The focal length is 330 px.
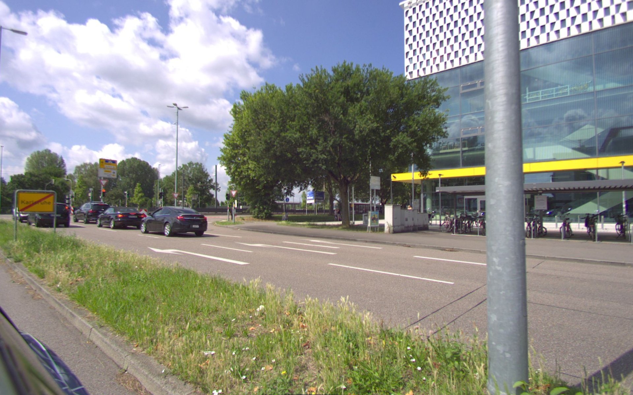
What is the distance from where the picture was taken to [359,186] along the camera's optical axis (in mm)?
22587

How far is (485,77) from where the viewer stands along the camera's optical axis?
186cm

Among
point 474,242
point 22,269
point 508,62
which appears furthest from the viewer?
point 474,242

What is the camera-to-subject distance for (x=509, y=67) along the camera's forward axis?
1.73m

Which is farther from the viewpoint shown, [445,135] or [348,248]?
[445,135]

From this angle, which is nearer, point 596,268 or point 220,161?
point 596,268

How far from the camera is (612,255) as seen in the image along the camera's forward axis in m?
11.3

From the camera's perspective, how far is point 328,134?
738 inches

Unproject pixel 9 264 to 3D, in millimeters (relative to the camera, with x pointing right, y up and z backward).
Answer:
(-6957, -1524, -7566)

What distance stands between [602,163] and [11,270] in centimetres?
3491

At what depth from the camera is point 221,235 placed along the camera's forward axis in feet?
60.3

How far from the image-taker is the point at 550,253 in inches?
467

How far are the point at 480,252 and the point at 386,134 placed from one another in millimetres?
9140

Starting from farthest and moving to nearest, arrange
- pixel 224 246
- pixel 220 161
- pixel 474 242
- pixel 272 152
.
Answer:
pixel 220 161
pixel 272 152
pixel 474 242
pixel 224 246

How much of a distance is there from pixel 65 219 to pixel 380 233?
19.3m

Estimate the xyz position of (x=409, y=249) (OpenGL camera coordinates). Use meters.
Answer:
(3.99, -2.10, -13.36)

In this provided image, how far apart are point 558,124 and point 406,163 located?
17.6m

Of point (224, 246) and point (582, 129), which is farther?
point (582, 129)

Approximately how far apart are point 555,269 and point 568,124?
25.0 metres

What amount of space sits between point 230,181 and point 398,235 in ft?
92.8

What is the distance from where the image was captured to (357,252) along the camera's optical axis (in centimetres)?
1137

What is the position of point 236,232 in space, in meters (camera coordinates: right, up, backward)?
(-4.93, -2.30, -21.57)

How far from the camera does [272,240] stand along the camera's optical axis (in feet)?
51.9
